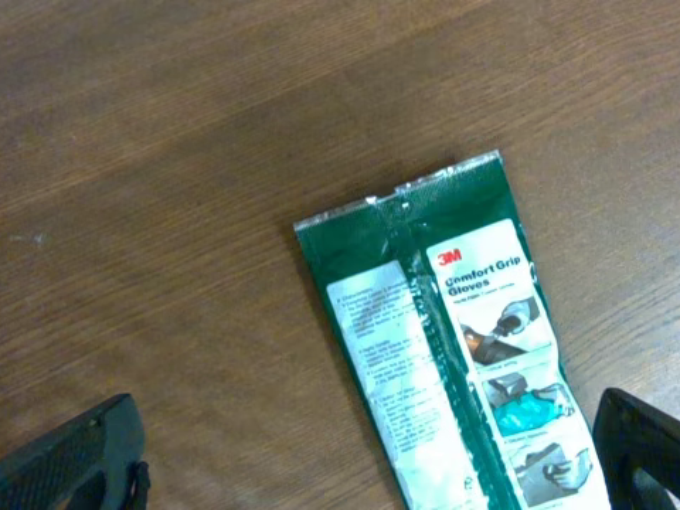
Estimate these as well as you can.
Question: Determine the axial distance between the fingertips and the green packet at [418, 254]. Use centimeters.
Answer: 20.3 cm

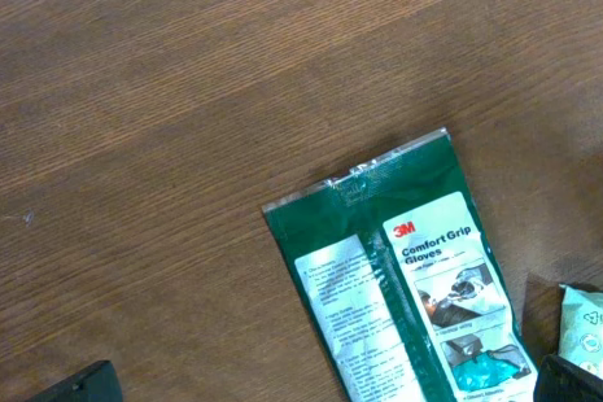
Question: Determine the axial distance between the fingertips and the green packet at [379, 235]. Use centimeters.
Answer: 20.1 cm

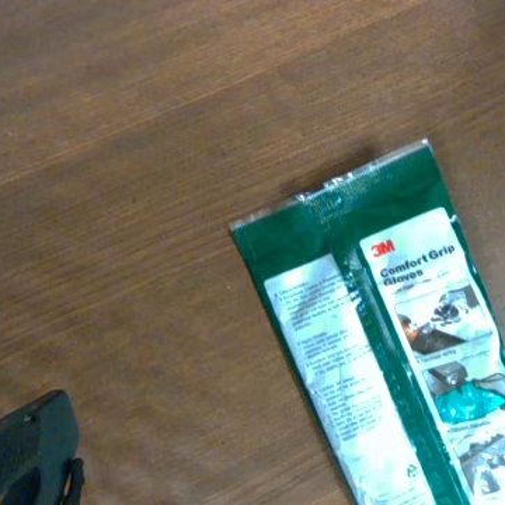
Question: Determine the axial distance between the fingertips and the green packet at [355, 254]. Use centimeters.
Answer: 20.0 cm

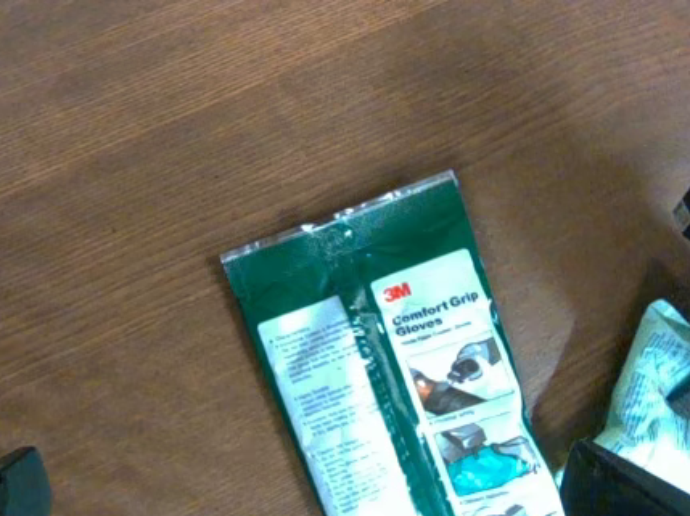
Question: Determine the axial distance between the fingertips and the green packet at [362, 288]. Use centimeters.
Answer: 20.3 cm

